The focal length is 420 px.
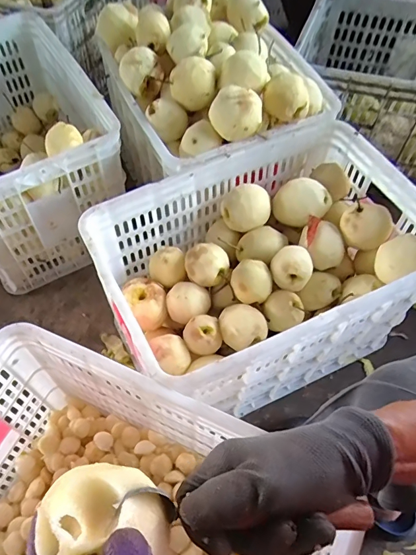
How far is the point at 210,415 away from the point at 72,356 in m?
0.206

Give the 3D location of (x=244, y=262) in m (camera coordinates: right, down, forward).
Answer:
(0.061, -0.021, 0.740)

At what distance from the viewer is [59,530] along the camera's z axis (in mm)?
204

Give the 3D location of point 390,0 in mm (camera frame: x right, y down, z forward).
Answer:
(455, -683, 1223)

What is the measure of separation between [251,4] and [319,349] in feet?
2.488

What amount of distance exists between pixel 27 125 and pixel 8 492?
3.133 ft

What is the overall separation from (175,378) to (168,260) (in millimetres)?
303

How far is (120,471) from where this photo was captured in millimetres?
242

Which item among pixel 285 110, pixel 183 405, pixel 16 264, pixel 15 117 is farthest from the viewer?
pixel 15 117

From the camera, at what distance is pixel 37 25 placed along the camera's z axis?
3.493 ft

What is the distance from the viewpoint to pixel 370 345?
87.3 centimetres

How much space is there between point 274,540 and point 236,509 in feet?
0.125

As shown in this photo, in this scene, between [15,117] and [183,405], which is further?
[15,117]

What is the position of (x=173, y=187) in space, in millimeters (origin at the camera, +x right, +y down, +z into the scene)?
(-63, -149, 754)

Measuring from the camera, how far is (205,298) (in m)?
0.768

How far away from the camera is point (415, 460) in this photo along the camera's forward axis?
27.6 centimetres

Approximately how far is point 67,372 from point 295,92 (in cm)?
61.4

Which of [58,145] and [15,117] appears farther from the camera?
[15,117]

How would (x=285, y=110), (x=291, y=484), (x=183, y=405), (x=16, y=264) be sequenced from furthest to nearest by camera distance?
(x=16, y=264) → (x=285, y=110) → (x=183, y=405) → (x=291, y=484)

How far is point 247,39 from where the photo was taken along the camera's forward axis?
892mm

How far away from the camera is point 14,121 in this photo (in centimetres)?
117.0

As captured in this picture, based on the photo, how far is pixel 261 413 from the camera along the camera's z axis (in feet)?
2.620
